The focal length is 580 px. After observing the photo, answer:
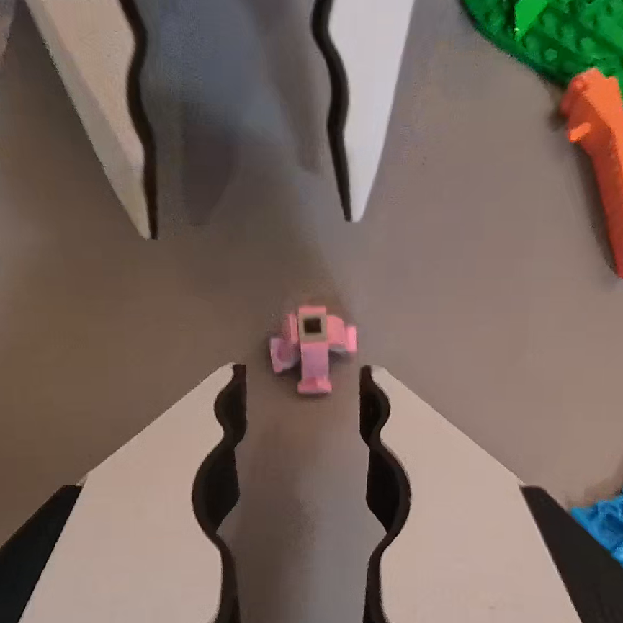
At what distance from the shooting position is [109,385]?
0.616ft

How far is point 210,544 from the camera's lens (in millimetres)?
78

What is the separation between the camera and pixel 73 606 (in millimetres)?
68

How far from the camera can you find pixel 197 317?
0.197 m

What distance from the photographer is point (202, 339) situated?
194 millimetres

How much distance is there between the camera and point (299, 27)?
0.245m

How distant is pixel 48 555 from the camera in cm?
7.6

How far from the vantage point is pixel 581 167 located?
0.218 metres

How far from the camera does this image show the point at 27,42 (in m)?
0.244
